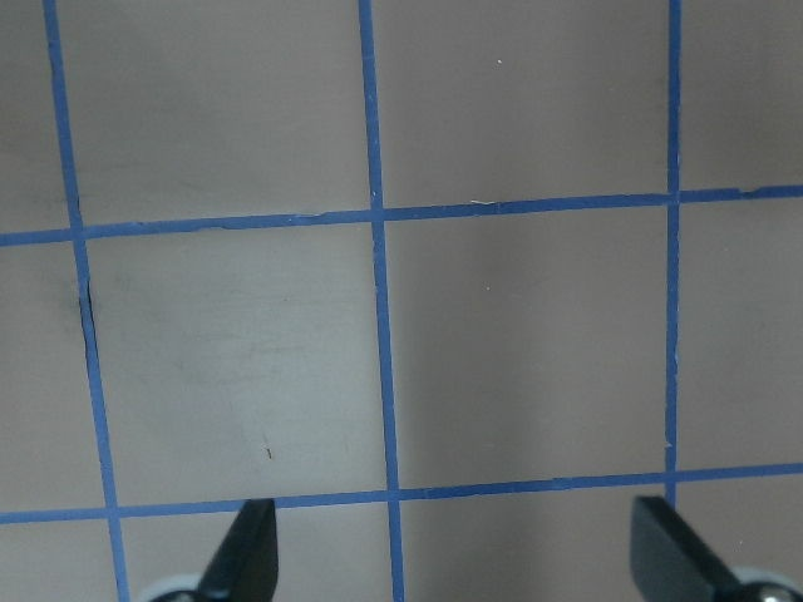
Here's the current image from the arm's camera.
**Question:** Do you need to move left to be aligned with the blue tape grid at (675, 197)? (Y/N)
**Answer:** N.

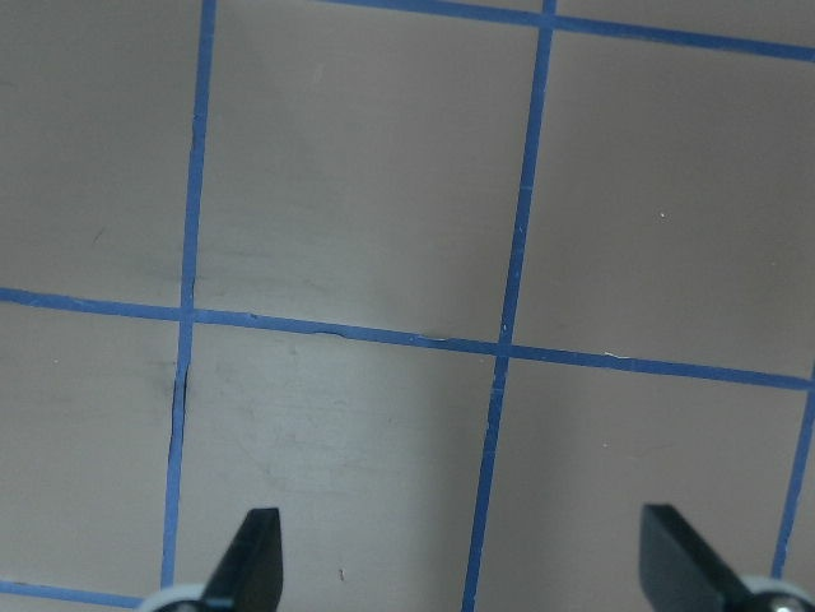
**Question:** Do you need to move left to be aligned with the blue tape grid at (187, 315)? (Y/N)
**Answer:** Y.

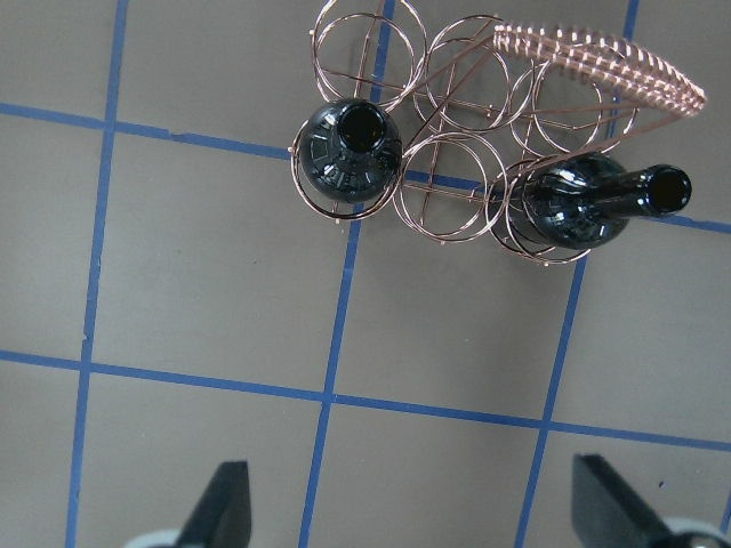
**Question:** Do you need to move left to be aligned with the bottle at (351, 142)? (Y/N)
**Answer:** Y.

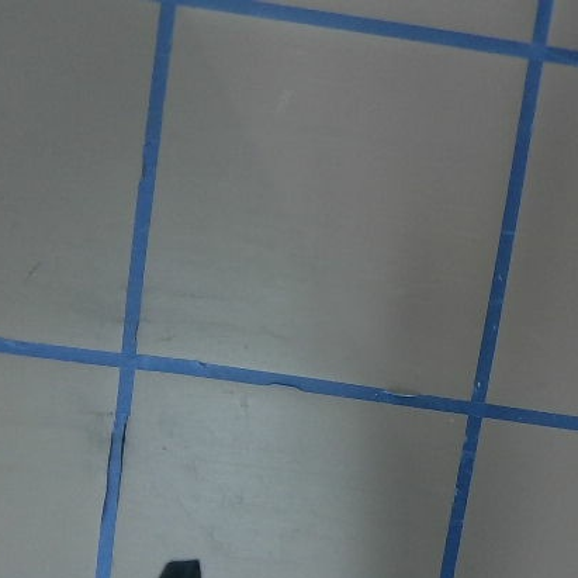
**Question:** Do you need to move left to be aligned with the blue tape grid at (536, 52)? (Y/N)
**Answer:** N.

